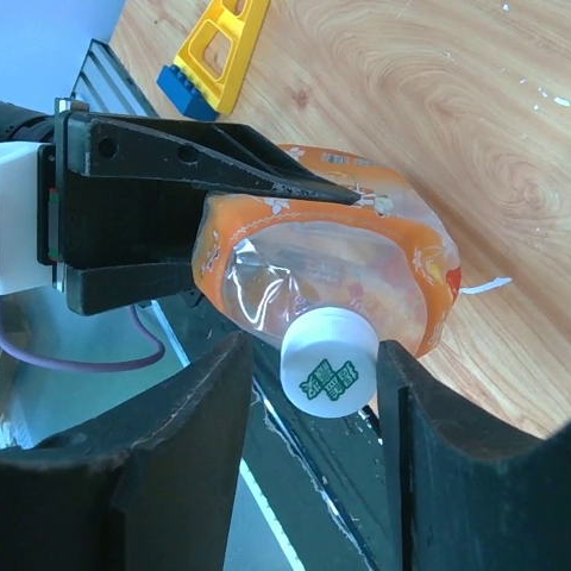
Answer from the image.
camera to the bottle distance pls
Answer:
17.4 centimetres.
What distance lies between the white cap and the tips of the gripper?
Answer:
0.7 centimetres.
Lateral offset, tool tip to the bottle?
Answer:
0.6 centimetres to the right.
